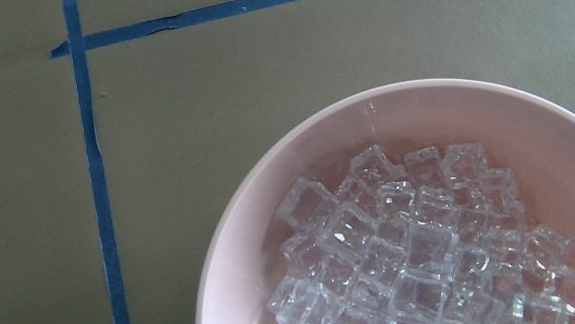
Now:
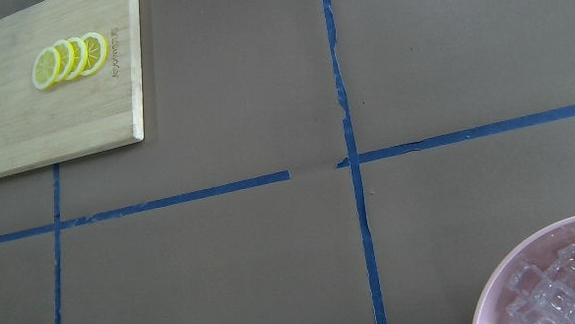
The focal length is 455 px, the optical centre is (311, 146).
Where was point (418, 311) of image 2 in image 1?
[170, 263]
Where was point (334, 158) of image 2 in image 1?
[46, 42]
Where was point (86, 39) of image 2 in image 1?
out of view
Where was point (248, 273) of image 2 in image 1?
out of view
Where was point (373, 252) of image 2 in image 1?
[105, 183]
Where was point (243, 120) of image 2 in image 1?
out of view
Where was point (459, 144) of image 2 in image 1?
[231, 19]
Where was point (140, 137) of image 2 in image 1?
out of view
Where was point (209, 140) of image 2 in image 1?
out of view
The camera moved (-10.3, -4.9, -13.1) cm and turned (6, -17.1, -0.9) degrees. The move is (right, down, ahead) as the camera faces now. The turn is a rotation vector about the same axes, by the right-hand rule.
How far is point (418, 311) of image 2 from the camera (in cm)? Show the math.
In image 1: (170, 263)
Lens distortion: small
With the camera's turn undone = (170, 263) rotated by (-6, 17.1, 0.9) degrees = (306, 308)
Shift in x = 306 - 418 = -112 px
Pixels from centre = 306 - 311 = -5 px
Depth = (focal length × move right - pixels from centre × move ahead) / shift = (455 × (-10.3) - (-5) × (-13.1)) / (-112) = (-4686.5 - 65.5) / (-112) = -4752 / (-112) = 42.4 cm
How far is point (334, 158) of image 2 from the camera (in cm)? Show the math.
In image 1: (46, 42)
Lens distortion: small
With the camera's turn undone = (46, 42) rotated by (-6, 17.1, 0.9) degrees = (209, 98)
Shift in x = 209 - 334 = -125 px
Pixels from centre = 209 - 311 = -102 px
Depth = (focal length × move right - pixels from centre × move ahead) / shift = (455 × (-10.3) - (-102) × (-13.1)) / (-125) = (-4686.5 - 1336.2) / (-125) = -6022.7 / (-125) = 48.2 cm
